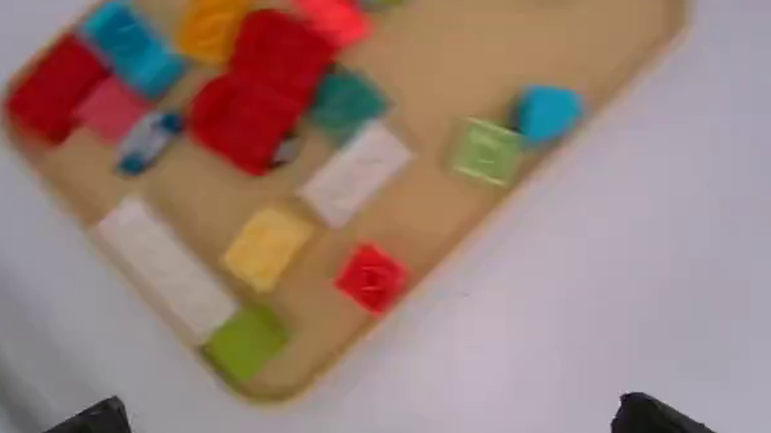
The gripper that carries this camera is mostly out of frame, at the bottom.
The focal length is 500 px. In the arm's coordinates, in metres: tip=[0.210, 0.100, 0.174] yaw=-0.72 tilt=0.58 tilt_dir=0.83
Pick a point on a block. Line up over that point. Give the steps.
Block: pixel (275, 234)
Where the gripper would land: (370, 343)
Error right in the picture ≈ -0.055 m
Error up in the picture ≈ 0.065 m
Picture right, in the arm's axes = (cos(yaw), sin(yaw)) = (cos(-0.72), sin(-0.72)) = (0.752, -0.659)
Picture up, in the arm's axes = (-sin(yaw), cos(yaw)) = (0.659, 0.752)
Move = error right × picture right + error up × picture up = -0.055 × (0.752, -0.659) + 0.065 × (0.659, 0.752) = (0.001, 0.085) m
Goal = tip + move = (0.210, 0.100) + (0.001, 0.085) = (0.211, 0.185) m
Length of the move = √(0.001² + 0.085²) = 0.085 m
Lined up already (within 0.02 m)? 0.085 ≥ 0.02, so no
